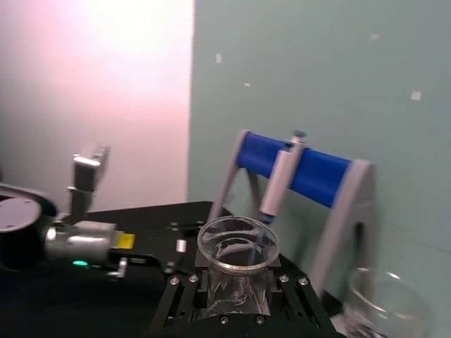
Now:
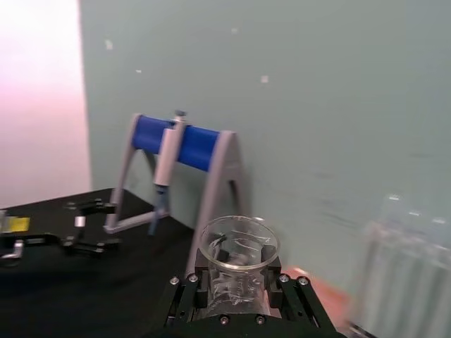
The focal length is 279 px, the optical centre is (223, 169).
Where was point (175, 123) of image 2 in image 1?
[292, 145]
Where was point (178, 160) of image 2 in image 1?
[290, 188]
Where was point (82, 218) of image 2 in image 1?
[184, 242]
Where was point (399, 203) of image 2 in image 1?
out of view
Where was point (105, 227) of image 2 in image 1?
hidden
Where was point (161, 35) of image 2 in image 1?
[276, 47]
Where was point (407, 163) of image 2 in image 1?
out of view
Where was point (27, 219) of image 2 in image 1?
[132, 236]
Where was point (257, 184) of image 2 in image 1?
[388, 228]
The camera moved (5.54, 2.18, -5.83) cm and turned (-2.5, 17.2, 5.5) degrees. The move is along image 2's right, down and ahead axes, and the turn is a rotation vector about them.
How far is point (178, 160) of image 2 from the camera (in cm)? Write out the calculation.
Match in image 1: (290, 188)
Lens distortion: small
Without the rotation = (290, 188) rotated by (2.5, -17.2, -5.5) degrees = (206, 173)
Shift in x = 206 − 178 = 28 px
Pixels from centre = 206 − 223 = -17 px
Depth = (focal length × move right − pixels from centre × move ahead) / shift = (279 × 5.54 − (-17) × (-5.83)) / 28 = (1545.66 − 99.11) / 28 = 1446.55 / 28 = 51.7 cm
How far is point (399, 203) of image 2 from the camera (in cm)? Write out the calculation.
Match in image 1: out of view, so can't triangulate
Depth ≈ 36.0 cm
